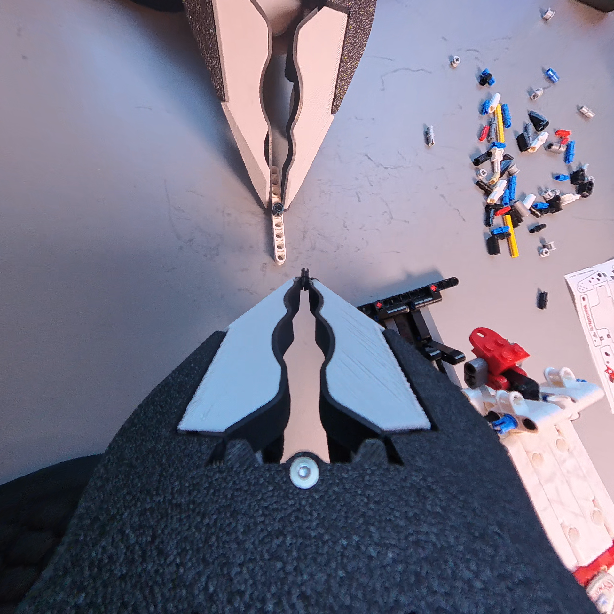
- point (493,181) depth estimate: 23.6 cm.
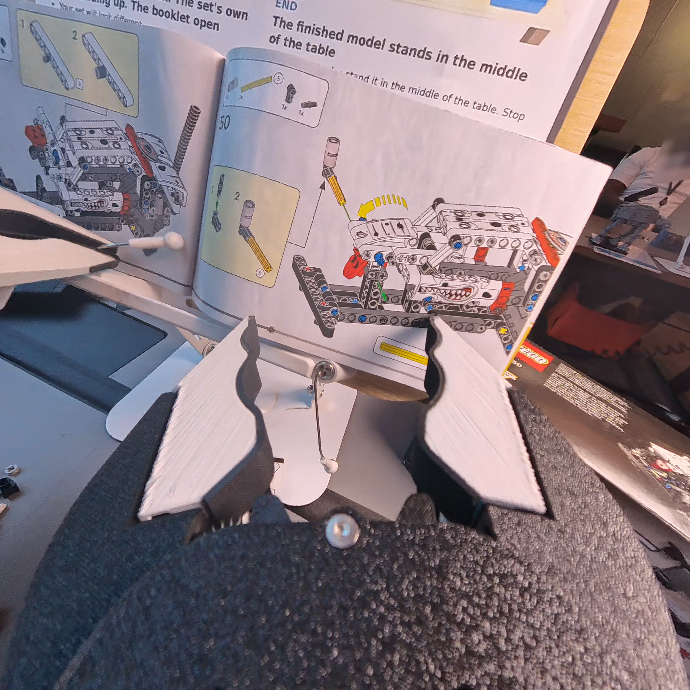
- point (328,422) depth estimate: 31.8 cm.
